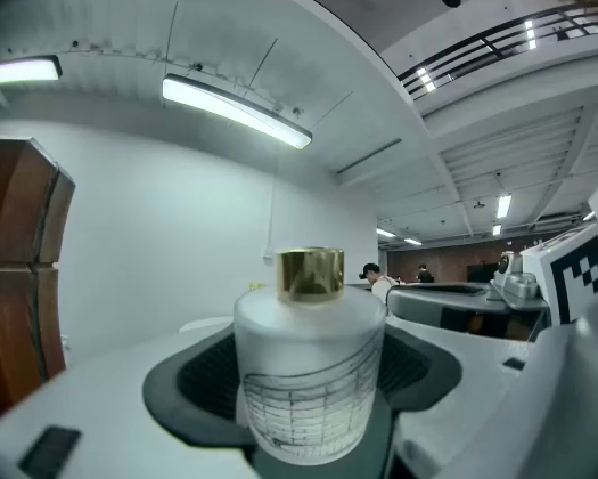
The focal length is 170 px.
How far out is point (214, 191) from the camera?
142.0 cm

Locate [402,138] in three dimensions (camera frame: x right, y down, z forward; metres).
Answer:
(0.943, -0.938, 1.295)

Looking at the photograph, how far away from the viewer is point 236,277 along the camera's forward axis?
1440 mm

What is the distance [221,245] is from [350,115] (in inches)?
65.08

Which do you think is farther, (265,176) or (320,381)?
(265,176)

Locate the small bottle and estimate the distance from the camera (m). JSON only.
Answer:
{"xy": [310, 366], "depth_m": 0.064}

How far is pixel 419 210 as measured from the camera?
335.9cm

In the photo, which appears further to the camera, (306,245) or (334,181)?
(334,181)

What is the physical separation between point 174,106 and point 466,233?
742.4 cm

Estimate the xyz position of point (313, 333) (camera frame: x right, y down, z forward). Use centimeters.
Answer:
(0.6, 3.9, 6.6)

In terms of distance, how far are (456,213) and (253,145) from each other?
15.078ft

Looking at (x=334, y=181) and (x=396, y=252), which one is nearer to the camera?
(x=334, y=181)

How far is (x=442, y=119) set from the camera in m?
1.091

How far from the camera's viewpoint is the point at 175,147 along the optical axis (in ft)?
4.080

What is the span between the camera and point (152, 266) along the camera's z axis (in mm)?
1077

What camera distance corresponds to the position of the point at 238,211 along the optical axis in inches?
60.10

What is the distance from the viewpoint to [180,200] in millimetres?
1250

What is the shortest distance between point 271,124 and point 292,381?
1.427 m
